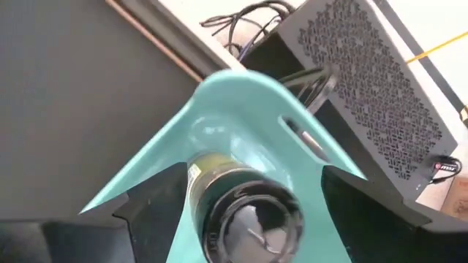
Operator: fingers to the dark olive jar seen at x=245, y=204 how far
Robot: 2cm
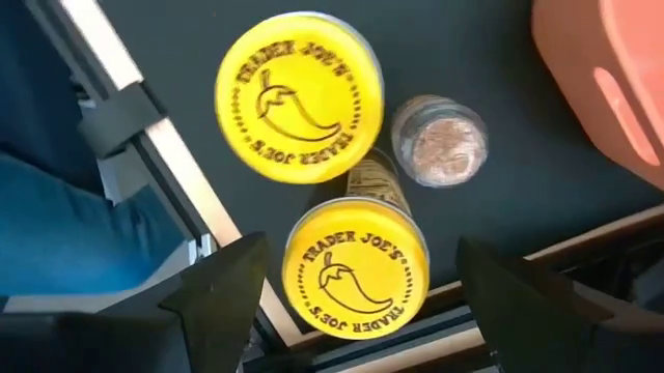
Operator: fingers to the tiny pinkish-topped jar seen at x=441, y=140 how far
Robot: 6cm
